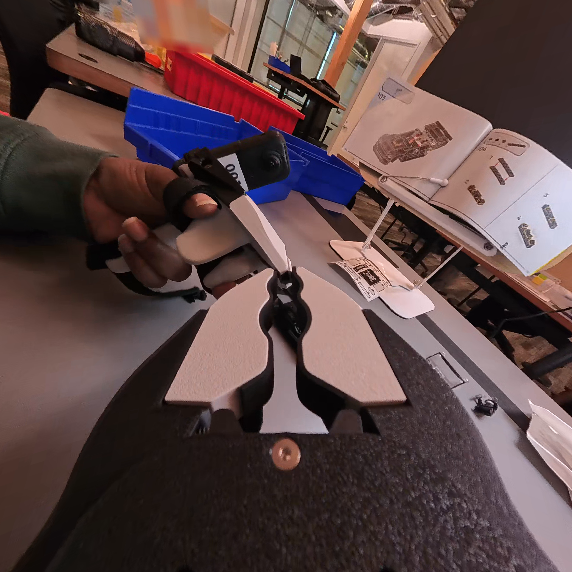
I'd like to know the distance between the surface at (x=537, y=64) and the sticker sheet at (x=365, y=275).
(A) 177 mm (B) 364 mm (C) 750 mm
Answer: (B)
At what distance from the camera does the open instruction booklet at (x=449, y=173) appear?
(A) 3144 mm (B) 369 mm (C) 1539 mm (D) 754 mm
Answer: (B)
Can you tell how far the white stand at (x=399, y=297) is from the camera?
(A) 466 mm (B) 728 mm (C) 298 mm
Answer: (A)
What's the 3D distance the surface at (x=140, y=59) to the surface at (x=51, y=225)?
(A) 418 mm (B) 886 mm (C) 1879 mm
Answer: (B)
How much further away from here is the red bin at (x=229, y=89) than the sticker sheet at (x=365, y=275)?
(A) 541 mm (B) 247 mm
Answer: (B)
